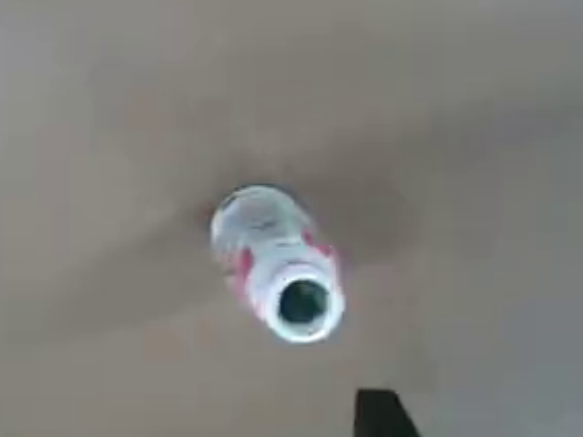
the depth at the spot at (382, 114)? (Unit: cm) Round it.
60

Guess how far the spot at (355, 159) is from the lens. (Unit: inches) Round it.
24

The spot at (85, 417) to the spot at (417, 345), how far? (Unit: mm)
257

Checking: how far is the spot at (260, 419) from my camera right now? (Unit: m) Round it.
0.63

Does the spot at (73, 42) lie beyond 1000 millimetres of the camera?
Nope.

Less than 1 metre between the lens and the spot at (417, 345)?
Yep.

